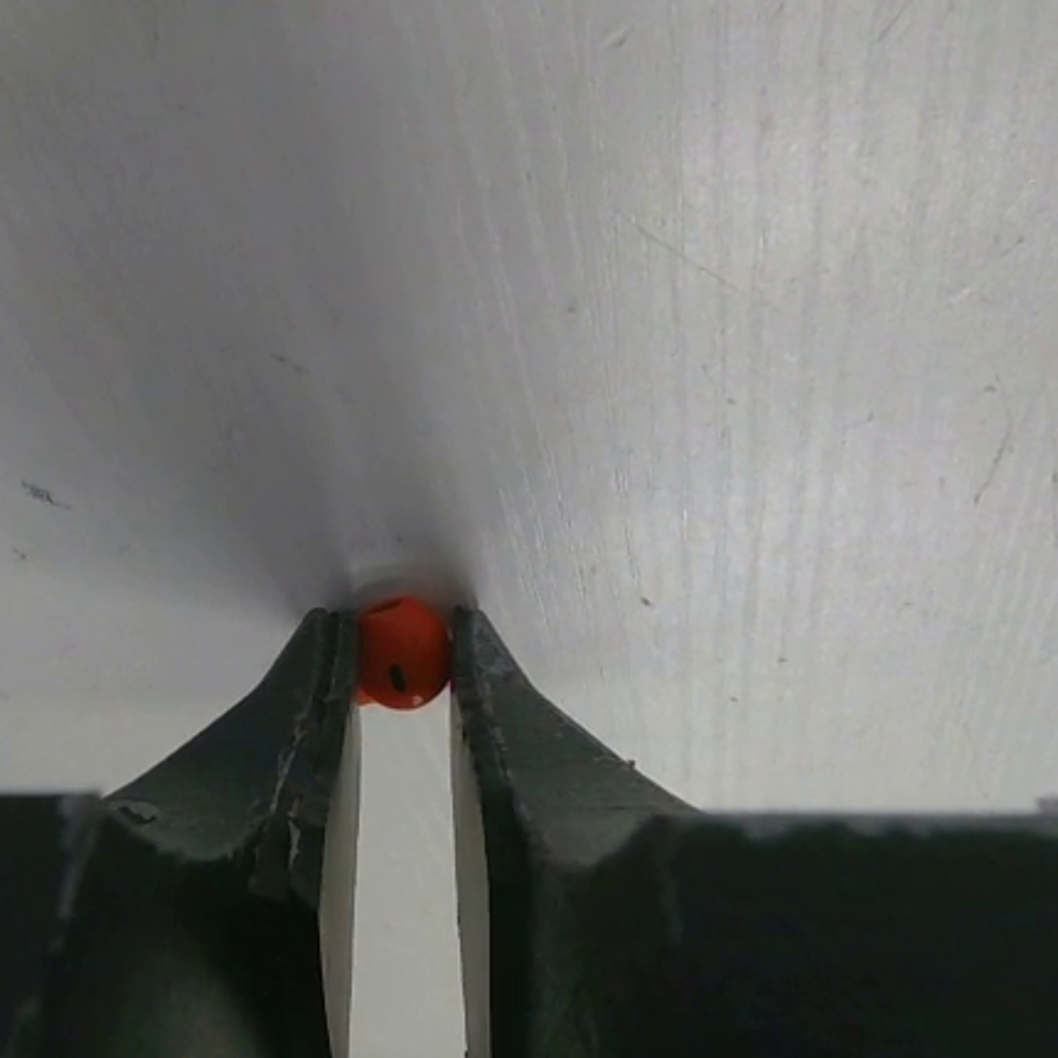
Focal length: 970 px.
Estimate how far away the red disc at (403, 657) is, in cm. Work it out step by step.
Real span ≈ 1.8 cm
Edges: (402, 710), (406, 596)
Span in the image = sqrt((406 - 402)^2 + (710 - 596)^2) = 114 px
Depth = focal length * real span / span in the image = 970 * 1.8 / 114 = 15.3 cm
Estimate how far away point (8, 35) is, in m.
0.096
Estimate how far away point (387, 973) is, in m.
0.234
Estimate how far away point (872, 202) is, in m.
0.102
